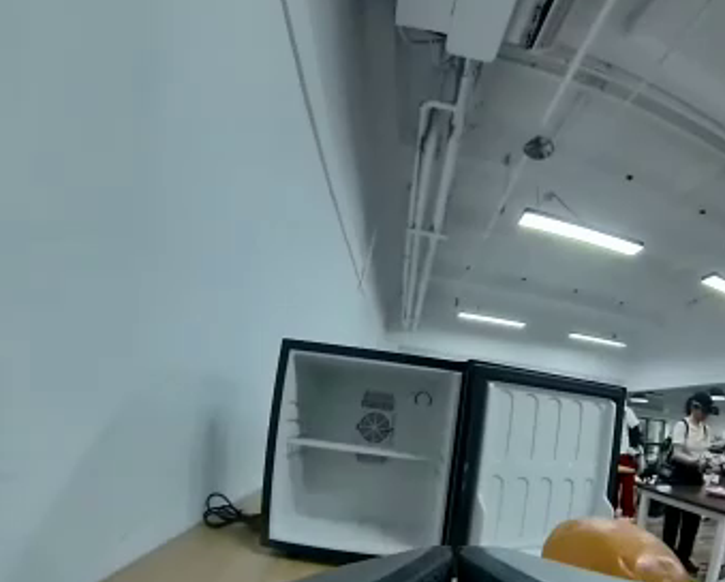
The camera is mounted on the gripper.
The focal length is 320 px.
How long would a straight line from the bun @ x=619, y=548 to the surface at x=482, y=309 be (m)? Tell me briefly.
Around 4.39 m.
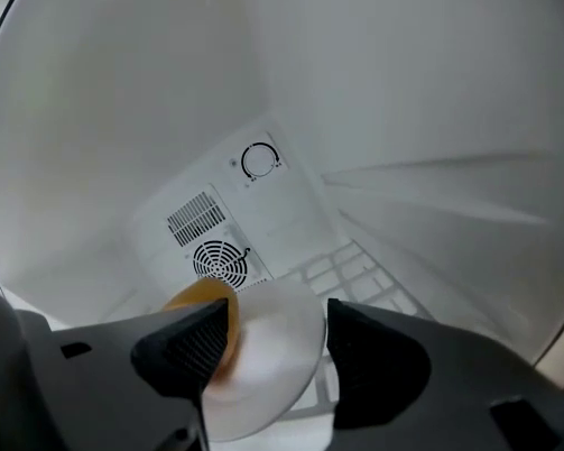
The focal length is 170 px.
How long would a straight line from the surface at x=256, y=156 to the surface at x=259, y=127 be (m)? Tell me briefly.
Around 0.03 m.
